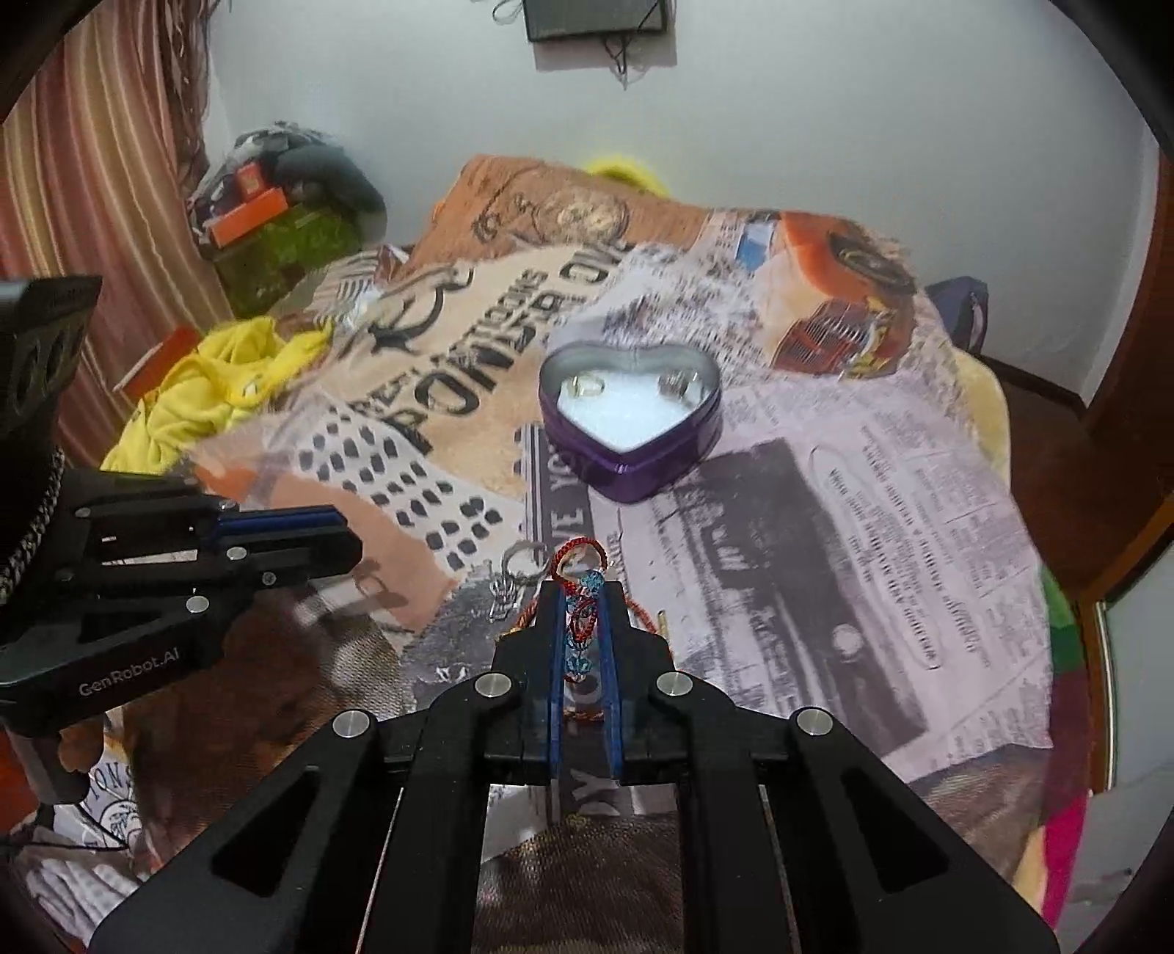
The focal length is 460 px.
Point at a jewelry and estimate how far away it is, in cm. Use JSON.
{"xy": [585, 385], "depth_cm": 25.2}
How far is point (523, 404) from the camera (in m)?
0.277
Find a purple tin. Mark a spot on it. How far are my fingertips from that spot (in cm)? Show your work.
Where the fingertips would meet: pixel (575, 610), depth ≈ 12.9 cm
Purple tin: pixel (633, 475), depth ≈ 20.7 cm
Forward = object depth - fingertip depth = 20.7 - 12.9 = 7.8 cm
Right of the fingertips ≈ 2.7 cm
Down from the fingertips ≈ -4.1 cm
Distance = sqrt(forward^2 + right^2 + down^2) = sqrt(7.8^2 + 2.7^2 + (-4.1)^2) = 9.2 cm
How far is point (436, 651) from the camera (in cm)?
16.6
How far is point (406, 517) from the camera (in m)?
0.210
